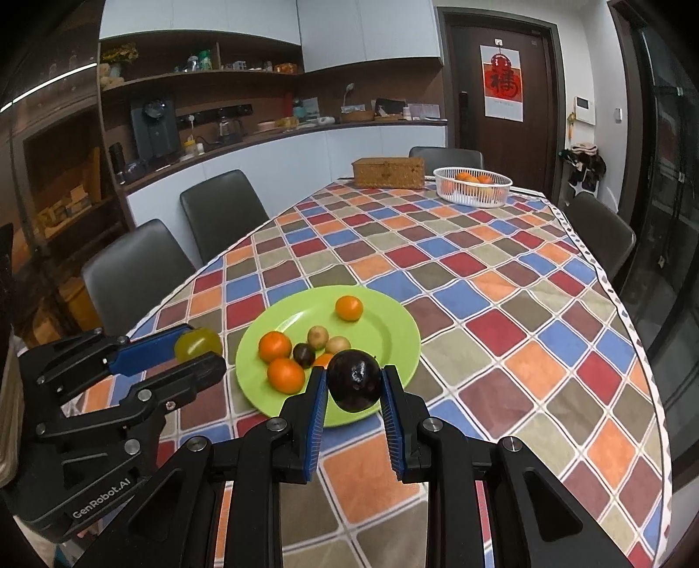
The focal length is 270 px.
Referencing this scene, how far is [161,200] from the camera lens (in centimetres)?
79.4

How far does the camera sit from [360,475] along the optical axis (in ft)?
0.659

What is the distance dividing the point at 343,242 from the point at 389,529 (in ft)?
1.679

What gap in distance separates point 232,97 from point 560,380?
2117 mm

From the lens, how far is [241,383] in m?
0.267

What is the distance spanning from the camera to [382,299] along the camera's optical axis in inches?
14.27

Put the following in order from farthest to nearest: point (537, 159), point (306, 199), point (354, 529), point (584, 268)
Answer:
point (537, 159) > point (306, 199) > point (584, 268) > point (354, 529)

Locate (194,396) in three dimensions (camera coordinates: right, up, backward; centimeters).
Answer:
(-7.4, -4.4, -10.4)

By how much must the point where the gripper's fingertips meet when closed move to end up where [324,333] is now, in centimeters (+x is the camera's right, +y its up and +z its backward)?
(-3.5, -0.1, -18.4)

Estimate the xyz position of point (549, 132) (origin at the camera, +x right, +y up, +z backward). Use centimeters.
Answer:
(158.7, 137.1, -142.0)

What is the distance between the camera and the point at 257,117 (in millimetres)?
1578

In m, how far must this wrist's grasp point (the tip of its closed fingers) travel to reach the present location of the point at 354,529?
0.151

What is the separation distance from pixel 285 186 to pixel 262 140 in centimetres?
32.6

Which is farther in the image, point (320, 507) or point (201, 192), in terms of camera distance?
point (201, 192)

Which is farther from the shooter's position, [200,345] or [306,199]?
[306,199]

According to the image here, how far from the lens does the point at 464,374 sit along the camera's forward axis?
27.4cm

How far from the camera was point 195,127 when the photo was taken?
1141 mm

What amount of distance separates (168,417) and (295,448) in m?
0.293

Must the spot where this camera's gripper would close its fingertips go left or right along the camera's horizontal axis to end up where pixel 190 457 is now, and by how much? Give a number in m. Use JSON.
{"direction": "left", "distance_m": 0.047}

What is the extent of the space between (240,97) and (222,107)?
0.682 ft

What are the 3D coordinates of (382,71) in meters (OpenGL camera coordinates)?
(0.223, 1.776, -1.516)

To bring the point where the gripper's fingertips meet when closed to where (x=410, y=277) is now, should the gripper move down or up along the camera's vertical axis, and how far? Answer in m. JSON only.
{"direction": "up", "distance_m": 0.075}

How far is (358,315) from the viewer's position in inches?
13.61

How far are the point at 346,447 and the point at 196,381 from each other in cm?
16.7

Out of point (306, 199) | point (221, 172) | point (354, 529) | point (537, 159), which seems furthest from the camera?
point (537, 159)

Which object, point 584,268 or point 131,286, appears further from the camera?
point 131,286

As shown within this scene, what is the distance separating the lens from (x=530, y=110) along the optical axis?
1.403 metres
